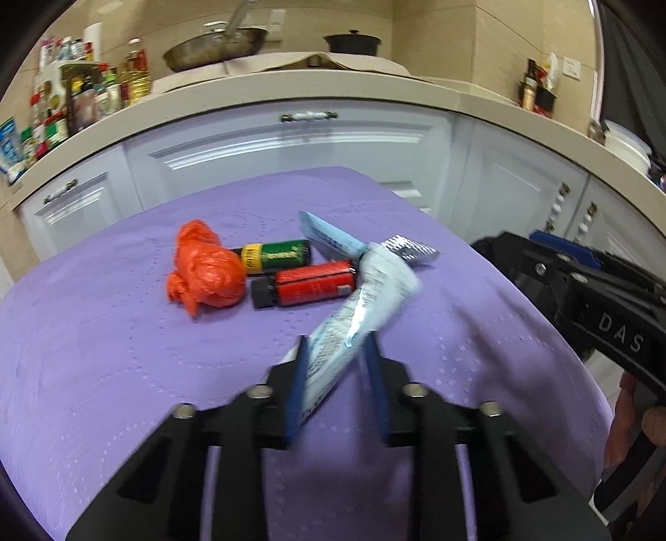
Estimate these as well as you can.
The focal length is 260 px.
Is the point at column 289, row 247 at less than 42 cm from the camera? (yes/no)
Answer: Yes.
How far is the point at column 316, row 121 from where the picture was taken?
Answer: 45.5 cm.
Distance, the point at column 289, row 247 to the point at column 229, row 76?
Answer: 46.9 cm.
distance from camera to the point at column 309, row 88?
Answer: 38.8 cm.
